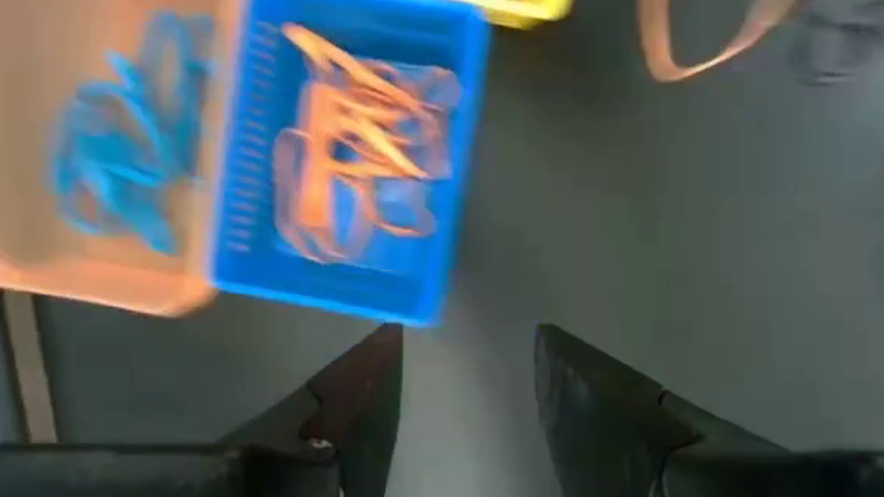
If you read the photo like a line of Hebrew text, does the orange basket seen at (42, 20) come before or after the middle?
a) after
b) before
a

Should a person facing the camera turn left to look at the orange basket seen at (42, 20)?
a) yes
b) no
b

